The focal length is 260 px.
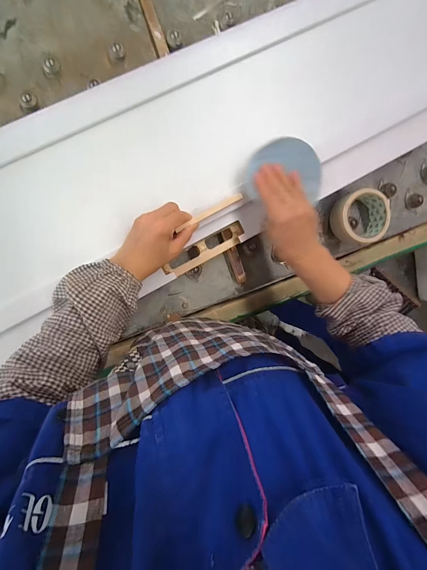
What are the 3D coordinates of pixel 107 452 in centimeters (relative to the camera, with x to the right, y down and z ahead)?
(-7.5, 11.8, 19.4)

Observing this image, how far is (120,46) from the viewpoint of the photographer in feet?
1.263

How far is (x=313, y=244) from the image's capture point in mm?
364

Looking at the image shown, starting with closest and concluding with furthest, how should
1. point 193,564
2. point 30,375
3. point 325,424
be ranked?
point 193,564 → point 325,424 → point 30,375

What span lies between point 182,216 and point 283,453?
0.910ft

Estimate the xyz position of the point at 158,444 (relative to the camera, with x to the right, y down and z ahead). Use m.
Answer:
(-0.040, 0.112, 0.195)

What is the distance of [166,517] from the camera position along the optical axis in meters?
0.165

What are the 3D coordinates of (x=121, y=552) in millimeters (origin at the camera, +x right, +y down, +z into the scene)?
(-53, 152, 161)

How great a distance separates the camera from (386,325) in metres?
0.330

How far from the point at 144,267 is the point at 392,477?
0.979 feet

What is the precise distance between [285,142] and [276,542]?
411mm

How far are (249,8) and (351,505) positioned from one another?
2.150 feet

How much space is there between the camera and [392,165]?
0.494 metres

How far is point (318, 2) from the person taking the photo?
1.359ft

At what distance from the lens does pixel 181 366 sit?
0.794ft

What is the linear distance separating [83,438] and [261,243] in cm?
37.5

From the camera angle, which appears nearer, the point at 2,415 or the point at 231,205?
the point at 2,415

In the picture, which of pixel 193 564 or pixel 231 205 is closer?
pixel 193 564

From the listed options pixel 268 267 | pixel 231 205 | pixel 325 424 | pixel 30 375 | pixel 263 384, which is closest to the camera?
pixel 325 424

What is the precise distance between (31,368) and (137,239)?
0.591ft

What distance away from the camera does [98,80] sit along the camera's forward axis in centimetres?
38.6

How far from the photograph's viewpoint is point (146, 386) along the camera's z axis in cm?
23.3

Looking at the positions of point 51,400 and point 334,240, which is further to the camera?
point 334,240
